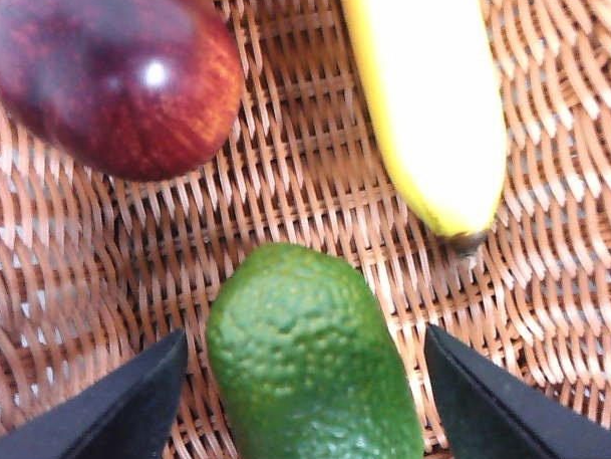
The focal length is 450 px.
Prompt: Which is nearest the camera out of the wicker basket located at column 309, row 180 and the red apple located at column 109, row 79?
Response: red apple

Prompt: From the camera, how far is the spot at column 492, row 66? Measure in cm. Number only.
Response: 14.0

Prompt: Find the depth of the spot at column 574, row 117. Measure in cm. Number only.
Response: 13.4

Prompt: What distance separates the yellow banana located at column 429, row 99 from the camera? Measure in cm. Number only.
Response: 13.3

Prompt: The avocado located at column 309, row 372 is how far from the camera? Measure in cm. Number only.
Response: 11.0

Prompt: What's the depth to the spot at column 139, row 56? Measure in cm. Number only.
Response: 11.1

